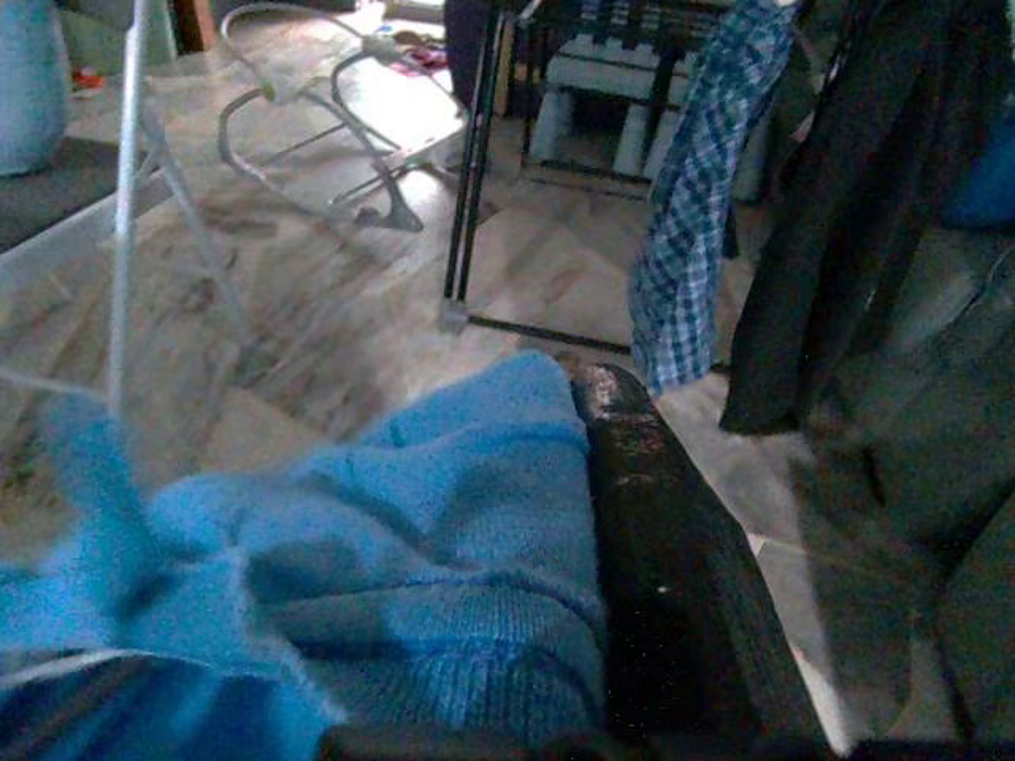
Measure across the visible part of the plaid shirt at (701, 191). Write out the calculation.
True size ≈ 9.1 cm
Edges: (656, 180), (733, 199)
Size in the image = √((733 - 656)² + (199 - 180)²) = 79 px
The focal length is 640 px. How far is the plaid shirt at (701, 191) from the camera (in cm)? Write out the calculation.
Depth = focal length × true size / size in the image = 640 × 9.1 / 79 = 73.7 cm
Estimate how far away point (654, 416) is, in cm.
8.2
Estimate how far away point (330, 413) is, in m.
1.08
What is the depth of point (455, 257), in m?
1.17
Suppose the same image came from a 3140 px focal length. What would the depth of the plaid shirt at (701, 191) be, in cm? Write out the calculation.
Depth = focal length × true size / size in the image = 3140 × 9.1 / 79 = 361.7 cm
